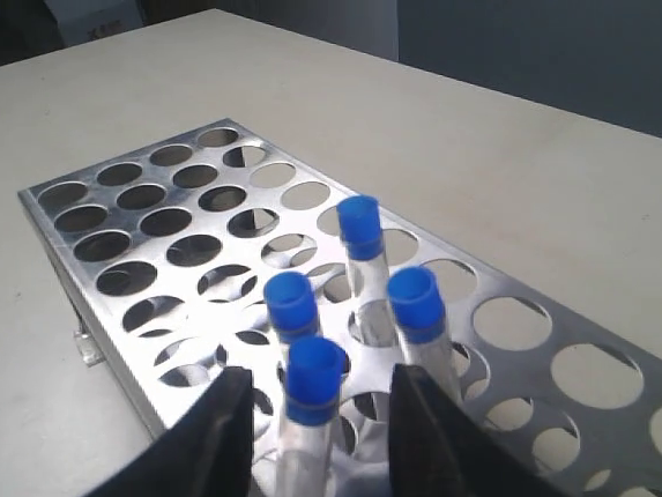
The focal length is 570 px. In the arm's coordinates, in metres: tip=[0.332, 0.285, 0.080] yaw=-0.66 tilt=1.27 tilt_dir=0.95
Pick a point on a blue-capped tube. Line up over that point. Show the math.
Blue-capped tube: at (417, 305)
Where the gripper would land: (322, 404)
Gap right in the image ≈ 0.023 m
Gap up in the image ≈ 0.015 m
Image right, in the arm's axes = (cos(yaw), sin(yaw)) = (cos(-0.66), sin(-0.66)) = (0.790, -0.613)
Image up, in the arm's axes = (-sin(yaw), cos(yaw)) = (0.613, 0.790)
Move = gap right × image right + gap up × image up = 0.023 × (0.790, -0.613) + 0.015 × (0.613, 0.790) = (0.027, -0.002) m
New position = tip + move = (0.332, 0.285) + (0.027, -0.002) = (0.359, 0.283) m
Length of the move = √(0.027² + (-0.002)²) = 0.027 m
Lined up before moving (within 0.02 m)? 0.027 ≥ 0.02, so no
